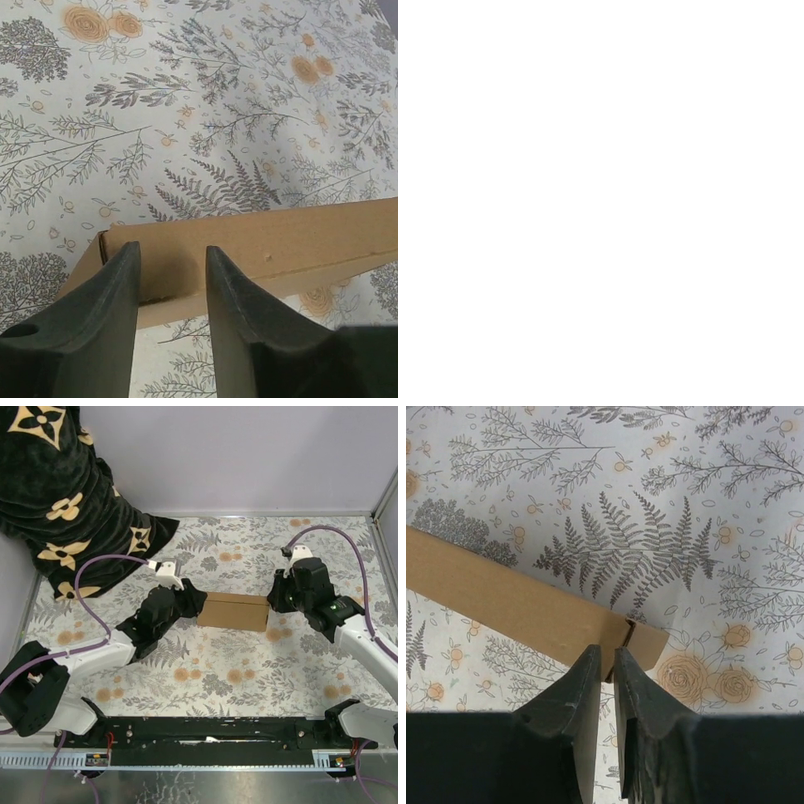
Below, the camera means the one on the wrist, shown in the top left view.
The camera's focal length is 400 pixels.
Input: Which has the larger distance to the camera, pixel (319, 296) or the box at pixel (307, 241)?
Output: Pixel (319, 296).
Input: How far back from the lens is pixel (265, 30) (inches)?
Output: ~18.8 in.
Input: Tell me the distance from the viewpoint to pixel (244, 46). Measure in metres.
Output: ~0.448 m.
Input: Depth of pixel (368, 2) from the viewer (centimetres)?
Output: ~63.4 cm.
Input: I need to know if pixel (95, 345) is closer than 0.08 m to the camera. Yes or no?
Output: Yes.
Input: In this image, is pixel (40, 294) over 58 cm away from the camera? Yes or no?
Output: No.
